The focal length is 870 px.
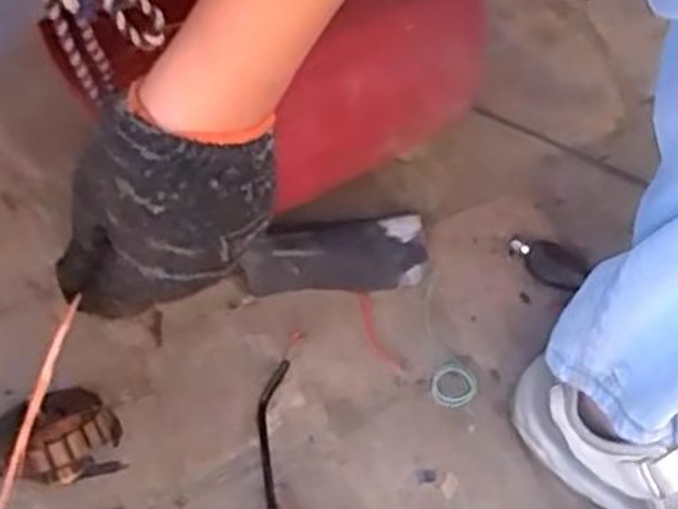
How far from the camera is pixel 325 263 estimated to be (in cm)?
67.4

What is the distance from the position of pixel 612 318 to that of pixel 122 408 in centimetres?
37.9

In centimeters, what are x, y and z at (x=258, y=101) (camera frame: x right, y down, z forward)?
(-3.2, -6.3, 38.2)

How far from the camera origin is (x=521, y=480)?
59.4cm

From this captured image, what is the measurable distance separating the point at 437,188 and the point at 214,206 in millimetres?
348

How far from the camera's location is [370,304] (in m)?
0.667

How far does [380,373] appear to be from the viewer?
2.104 feet

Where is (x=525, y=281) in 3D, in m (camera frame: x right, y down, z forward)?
(0.147, 0.021, 0.664)

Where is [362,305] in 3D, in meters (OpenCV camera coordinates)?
(0.020, 0.040, 0.667)

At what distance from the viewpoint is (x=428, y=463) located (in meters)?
0.613

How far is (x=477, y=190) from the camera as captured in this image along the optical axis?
2.296 ft

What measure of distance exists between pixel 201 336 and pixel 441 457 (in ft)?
0.663

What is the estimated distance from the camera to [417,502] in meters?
0.606

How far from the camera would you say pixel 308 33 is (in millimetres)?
374

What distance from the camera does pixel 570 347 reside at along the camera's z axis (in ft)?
1.683

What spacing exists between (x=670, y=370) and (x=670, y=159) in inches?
4.70

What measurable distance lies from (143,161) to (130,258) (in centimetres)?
4.2
